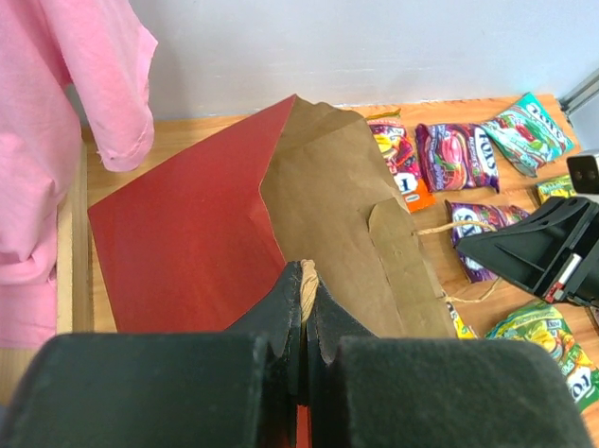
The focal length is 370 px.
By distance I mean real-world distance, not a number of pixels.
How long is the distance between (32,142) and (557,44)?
2.501 feet

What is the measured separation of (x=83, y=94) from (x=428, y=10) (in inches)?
17.02

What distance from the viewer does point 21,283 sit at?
419 mm

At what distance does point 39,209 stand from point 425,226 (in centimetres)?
51.0

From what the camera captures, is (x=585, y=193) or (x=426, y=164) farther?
(x=426, y=164)

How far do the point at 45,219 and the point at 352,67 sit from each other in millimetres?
457

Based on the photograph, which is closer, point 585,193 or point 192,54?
point 585,193

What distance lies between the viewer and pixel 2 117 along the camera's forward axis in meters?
0.299

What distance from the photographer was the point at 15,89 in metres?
0.273

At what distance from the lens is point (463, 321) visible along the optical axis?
53.6cm

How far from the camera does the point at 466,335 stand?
0.511 meters

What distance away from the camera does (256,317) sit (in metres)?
0.091

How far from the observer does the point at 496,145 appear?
2.196 feet

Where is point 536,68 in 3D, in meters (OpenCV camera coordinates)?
(0.429, -0.282, 0.658)

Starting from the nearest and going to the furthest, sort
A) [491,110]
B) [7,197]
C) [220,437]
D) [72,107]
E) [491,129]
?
1. [220,437]
2. [72,107]
3. [7,197]
4. [491,129]
5. [491,110]

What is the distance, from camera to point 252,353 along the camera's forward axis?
36 millimetres

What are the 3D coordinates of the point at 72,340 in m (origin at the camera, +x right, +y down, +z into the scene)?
(-0.021, 0.011, 0.034)

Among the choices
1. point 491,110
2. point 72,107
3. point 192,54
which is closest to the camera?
point 72,107

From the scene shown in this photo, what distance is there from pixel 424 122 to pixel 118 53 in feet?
1.733

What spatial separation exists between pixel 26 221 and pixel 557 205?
21.14 inches

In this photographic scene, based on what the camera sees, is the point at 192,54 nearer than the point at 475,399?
No

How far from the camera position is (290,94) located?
22.92 inches

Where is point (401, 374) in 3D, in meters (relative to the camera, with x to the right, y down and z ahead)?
(0.009, 0.013, 0.032)
